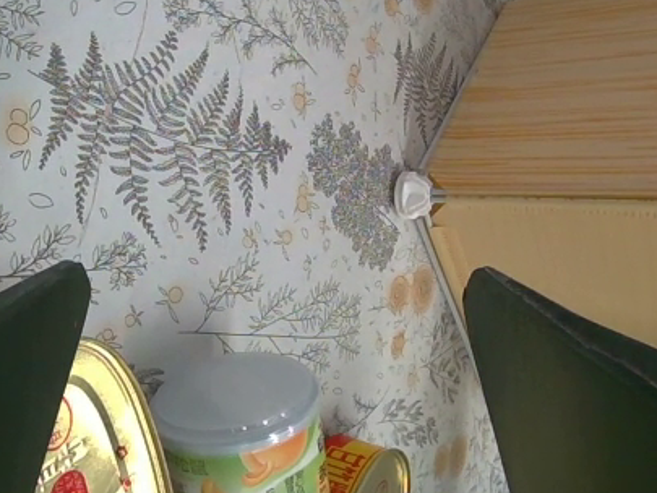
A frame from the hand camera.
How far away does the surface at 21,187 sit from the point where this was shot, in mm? 227
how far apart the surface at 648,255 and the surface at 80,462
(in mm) 355
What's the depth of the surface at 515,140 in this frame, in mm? 469
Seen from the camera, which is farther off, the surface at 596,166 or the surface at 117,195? surface at 596,166
